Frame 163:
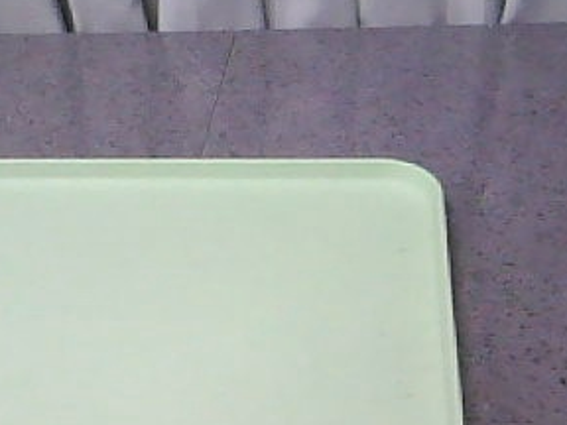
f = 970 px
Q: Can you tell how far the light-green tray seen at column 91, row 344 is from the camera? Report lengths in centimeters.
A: 44.0 centimeters
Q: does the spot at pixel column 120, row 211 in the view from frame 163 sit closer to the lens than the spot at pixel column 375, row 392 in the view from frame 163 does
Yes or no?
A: No
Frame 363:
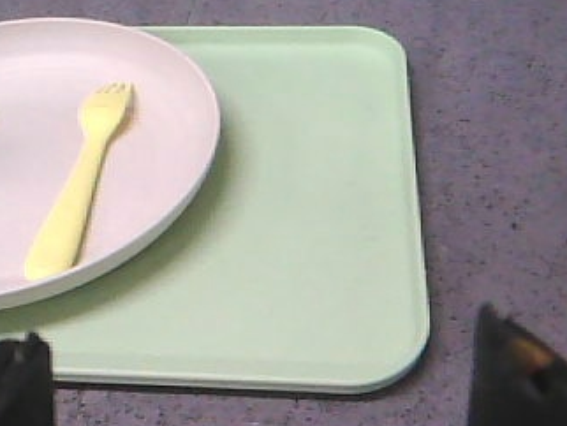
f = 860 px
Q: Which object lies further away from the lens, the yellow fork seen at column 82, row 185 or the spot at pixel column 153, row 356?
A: The yellow fork seen at column 82, row 185
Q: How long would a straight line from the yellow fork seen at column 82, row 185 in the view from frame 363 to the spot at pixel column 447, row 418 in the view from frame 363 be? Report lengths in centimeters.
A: 21.3 centimeters
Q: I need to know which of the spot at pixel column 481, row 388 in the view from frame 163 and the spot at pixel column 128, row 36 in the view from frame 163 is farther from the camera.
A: The spot at pixel column 128, row 36 in the view from frame 163
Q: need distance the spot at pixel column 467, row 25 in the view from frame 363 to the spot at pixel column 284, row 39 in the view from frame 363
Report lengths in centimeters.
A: 11.8 centimeters
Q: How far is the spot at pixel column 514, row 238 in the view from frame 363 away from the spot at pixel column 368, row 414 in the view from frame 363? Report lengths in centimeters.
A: 12.1 centimeters
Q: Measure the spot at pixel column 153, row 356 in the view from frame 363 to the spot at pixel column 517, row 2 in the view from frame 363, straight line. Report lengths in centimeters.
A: 35.1 centimeters
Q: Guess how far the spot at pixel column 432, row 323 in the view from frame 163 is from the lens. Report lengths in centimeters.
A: 44.6 centimeters
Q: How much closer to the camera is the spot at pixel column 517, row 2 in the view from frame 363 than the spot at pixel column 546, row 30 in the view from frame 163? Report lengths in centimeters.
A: 13.0 centimeters
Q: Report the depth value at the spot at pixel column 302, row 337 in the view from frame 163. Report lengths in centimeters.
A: 44.2 centimeters
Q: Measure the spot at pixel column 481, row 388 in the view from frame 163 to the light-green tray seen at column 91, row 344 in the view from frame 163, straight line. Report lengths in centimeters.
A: 17.6 centimeters
